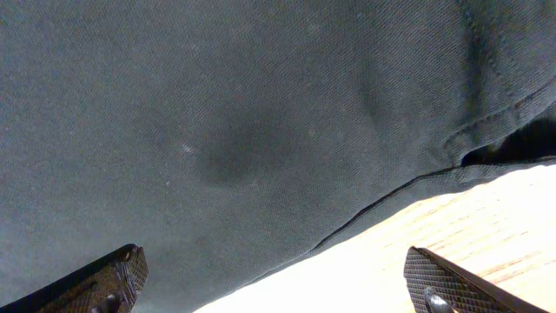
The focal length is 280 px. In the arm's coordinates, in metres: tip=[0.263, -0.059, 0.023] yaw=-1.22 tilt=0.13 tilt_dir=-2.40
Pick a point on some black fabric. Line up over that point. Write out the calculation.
Black fabric: at (227, 129)
Where the gripper would land: (271, 191)
Offset right in the image ≈ -0.017 m
Offset up in the image ≈ 0.032 m
Image right, in the arm's axes = (cos(yaw), sin(yaw)) = (cos(-1.22), sin(-1.22)) = (0.344, -0.939)
Image up, in the arm's axes = (-sin(yaw), cos(yaw)) = (0.939, 0.344)
Move = offset right × image right + offset up × image up = -0.017 × (0.344, -0.939) + 0.032 × (0.939, 0.344) = (0.024, 0.027) m
New position = tip + move = (0.263, -0.059) + (0.024, 0.027) = (0.287, -0.032) m
Length of the move = √(0.024² + 0.027²) = 0.036 m
Lined up before moving (within 0.02 m)? 0.036 ≥ 0.02, so no
